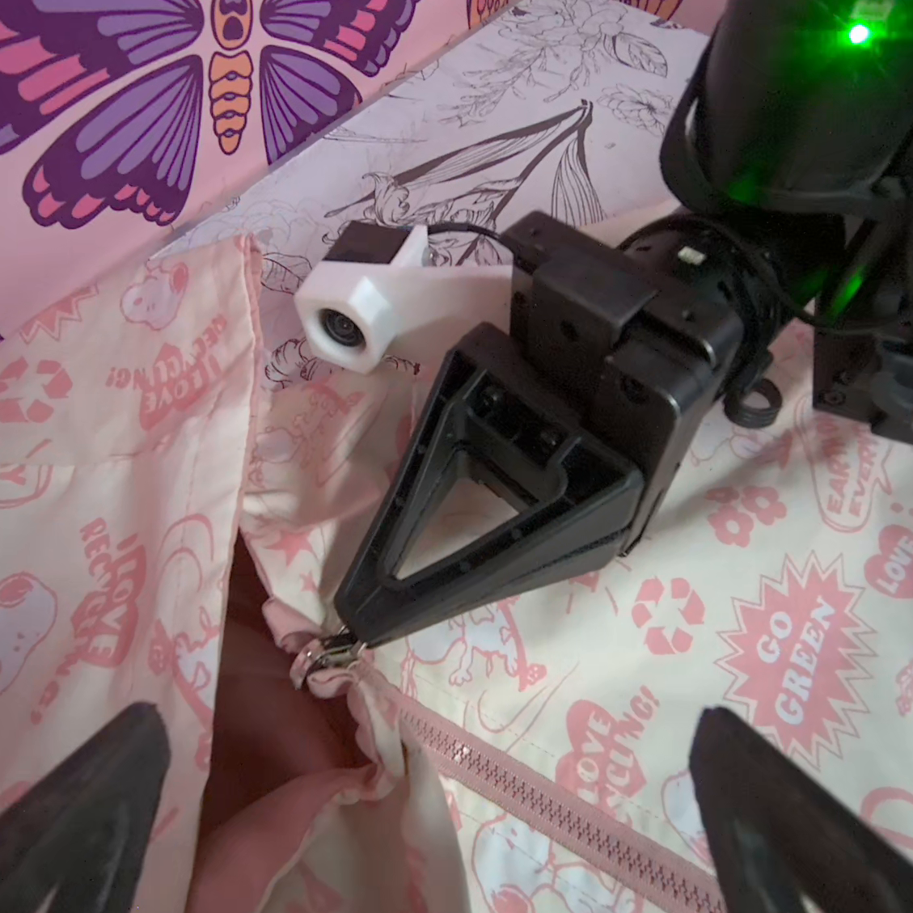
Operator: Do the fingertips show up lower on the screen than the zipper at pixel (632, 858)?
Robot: No.
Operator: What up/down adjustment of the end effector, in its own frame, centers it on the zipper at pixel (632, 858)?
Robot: Move 11 centimeters down.
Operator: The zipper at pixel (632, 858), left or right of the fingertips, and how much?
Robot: Roughly 6 centimeters right.
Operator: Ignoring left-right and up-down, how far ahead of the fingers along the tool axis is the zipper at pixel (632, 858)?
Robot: About 4 centimeters, forward only.
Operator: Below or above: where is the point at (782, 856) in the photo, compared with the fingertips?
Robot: In the photo, the point at (782, 856) is below the fingertips.
